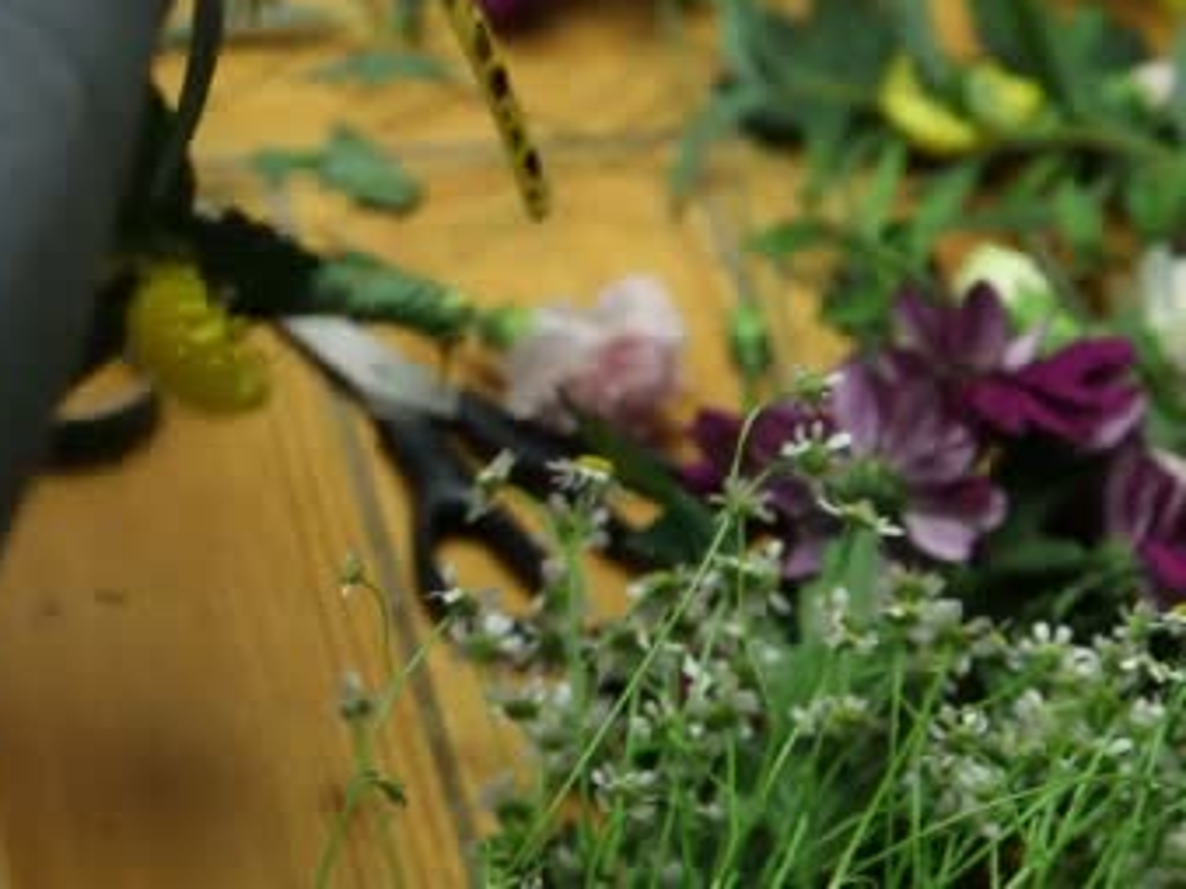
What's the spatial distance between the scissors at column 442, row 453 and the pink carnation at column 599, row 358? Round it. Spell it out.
six centimetres
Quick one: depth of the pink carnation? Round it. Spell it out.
one hundred forty-eight centimetres
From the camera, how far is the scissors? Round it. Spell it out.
one hundred forty-seven centimetres
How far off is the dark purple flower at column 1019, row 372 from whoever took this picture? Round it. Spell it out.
one hundred forty-three centimetres
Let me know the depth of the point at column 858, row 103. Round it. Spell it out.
one hundred sixty-four centimetres
